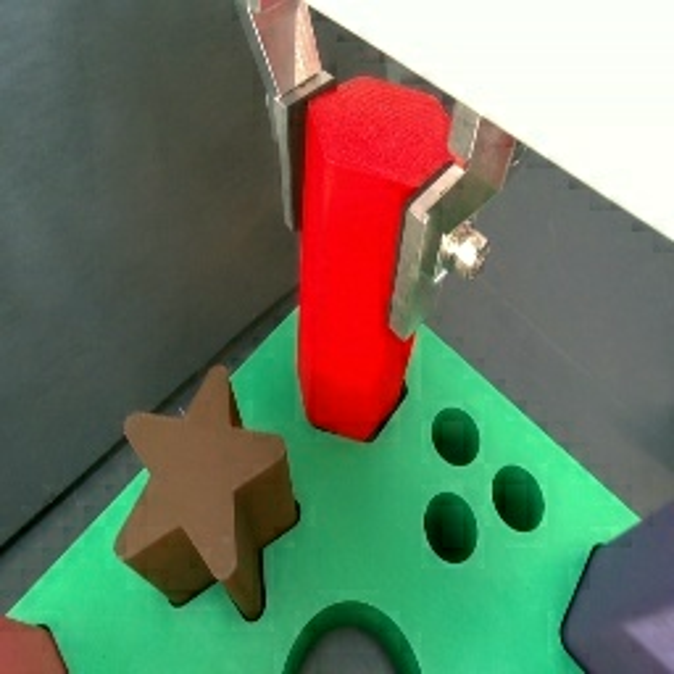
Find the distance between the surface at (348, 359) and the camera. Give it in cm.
15.1 cm.
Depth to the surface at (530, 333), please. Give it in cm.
27.3 cm.
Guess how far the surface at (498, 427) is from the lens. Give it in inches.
7.4 in.
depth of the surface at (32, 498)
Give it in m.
0.214 m.
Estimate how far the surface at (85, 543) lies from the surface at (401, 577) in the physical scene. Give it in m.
0.129 m.
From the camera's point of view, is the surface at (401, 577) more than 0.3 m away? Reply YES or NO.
NO.
